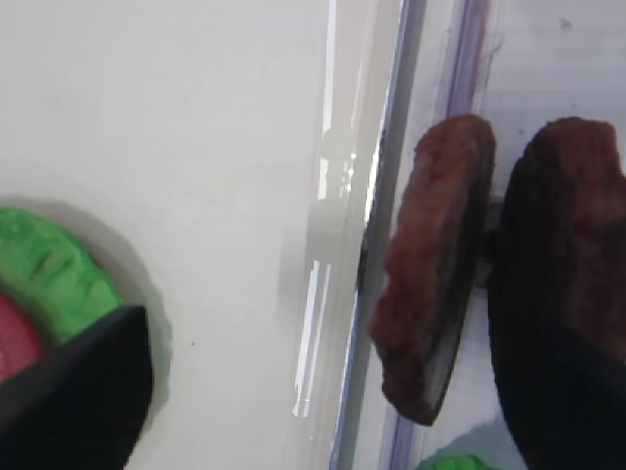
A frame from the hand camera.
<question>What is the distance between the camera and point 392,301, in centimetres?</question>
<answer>Approximately 12.9 cm.</answer>
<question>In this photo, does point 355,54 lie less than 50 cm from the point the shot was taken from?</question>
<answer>Yep.</answer>
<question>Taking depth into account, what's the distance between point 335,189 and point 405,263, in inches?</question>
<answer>Approximately 3.6 in.</answer>
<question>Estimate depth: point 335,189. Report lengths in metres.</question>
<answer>Approximately 0.217 m.</answer>
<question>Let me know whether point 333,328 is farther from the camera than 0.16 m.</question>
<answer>Yep.</answer>
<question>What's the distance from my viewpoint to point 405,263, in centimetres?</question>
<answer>Approximately 12.8 cm.</answer>
